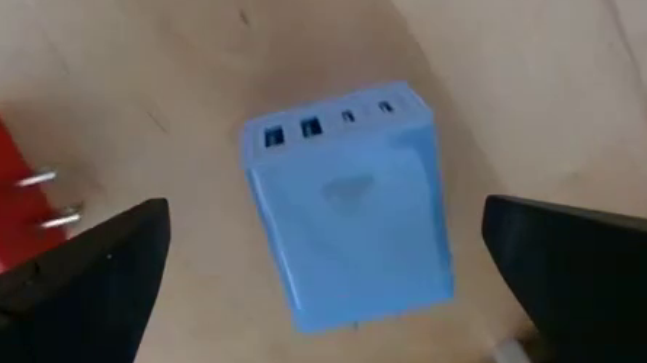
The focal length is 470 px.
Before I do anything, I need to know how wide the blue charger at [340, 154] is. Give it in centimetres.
about 4.1 cm
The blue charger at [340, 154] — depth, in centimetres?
about 10.3 cm
